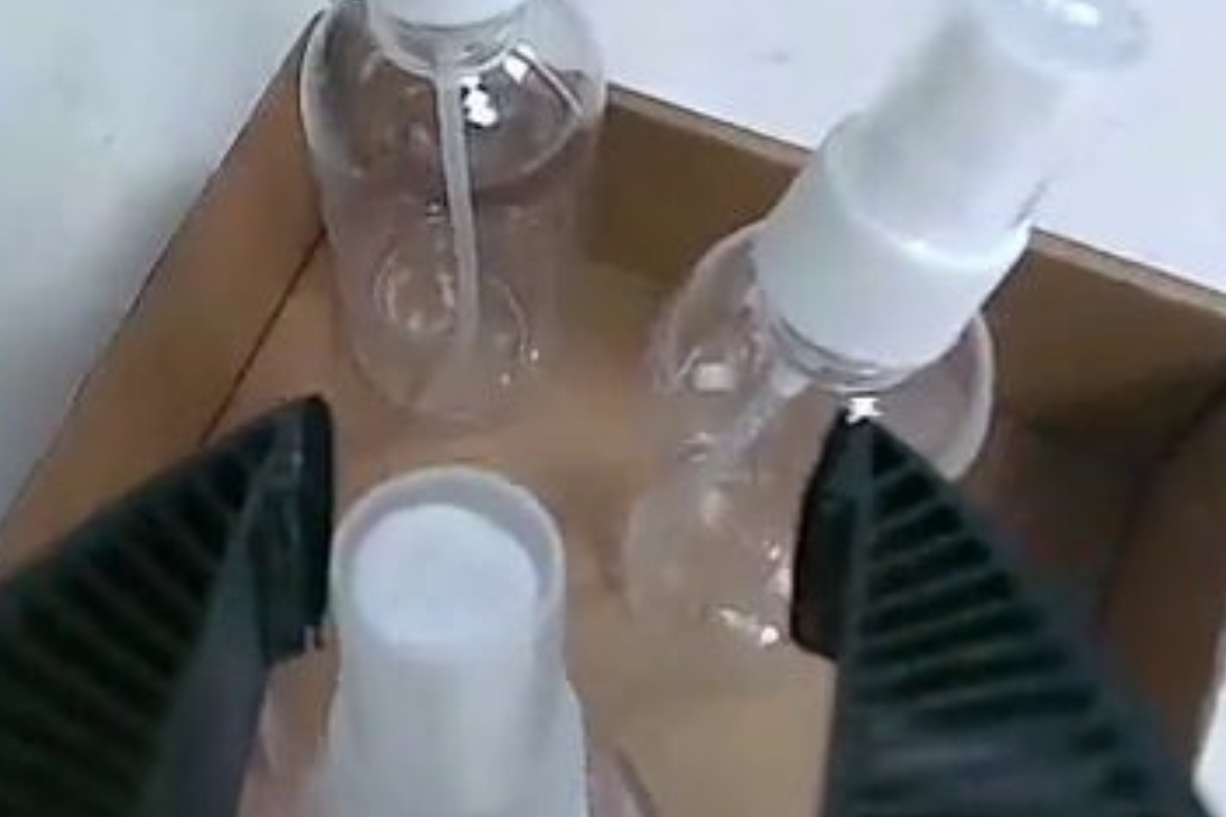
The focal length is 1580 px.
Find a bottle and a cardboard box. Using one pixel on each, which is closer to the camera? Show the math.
Bottle: pixel (455, 92), depth ≈ 20.2 cm
Cardboard box: pixel (1147, 389), depth ≈ 24.8 cm
Comparison: 20.2 < 24.8
Closer: bottle
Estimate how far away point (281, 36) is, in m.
0.33
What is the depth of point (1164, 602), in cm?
23.4
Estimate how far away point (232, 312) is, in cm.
27.0
